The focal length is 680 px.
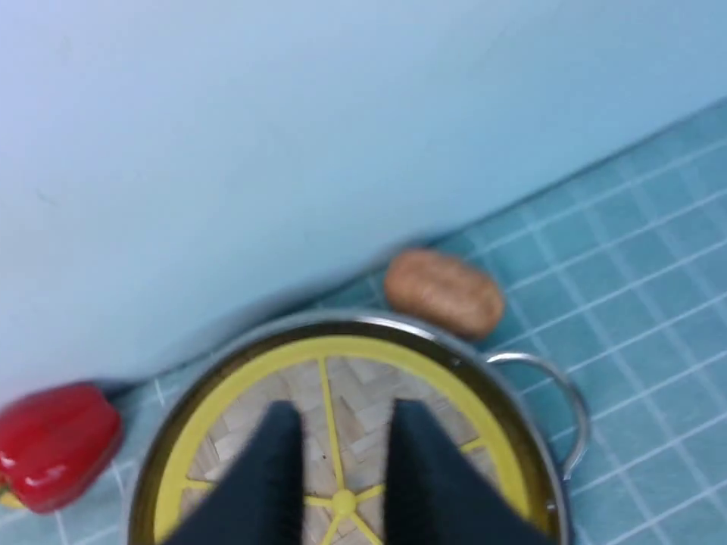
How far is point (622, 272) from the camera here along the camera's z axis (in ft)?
1.807

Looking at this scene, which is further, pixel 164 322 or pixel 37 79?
pixel 164 322

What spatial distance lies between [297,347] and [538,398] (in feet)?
0.611

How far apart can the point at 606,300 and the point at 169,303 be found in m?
0.331

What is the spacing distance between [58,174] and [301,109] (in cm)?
11.1

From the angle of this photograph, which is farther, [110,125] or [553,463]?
[553,463]

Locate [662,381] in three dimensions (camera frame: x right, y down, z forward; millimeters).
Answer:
(219, 81, 514)

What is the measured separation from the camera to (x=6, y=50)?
0.226 m

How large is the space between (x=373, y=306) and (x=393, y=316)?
7.7 cm

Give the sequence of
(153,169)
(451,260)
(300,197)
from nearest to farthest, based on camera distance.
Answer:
(153,169) < (300,197) < (451,260)

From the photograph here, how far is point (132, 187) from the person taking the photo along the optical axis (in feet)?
1.023

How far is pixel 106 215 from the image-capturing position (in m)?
0.321

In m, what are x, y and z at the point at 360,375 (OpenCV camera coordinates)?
(-0.002, 0.063, 0.419)

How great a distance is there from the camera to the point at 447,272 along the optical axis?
502 millimetres

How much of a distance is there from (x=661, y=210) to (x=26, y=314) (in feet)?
1.572

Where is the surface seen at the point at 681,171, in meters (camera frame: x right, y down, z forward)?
(0.265, -0.084, 0.589)

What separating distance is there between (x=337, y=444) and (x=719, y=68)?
1.231 feet

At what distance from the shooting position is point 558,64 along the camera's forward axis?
388mm

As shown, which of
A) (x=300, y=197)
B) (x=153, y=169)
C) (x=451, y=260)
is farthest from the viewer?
(x=451, y=260)

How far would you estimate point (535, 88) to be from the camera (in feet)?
1.312

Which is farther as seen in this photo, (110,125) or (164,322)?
(164,322)

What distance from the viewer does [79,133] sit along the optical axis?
27.0cm

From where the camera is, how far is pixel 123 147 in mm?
288
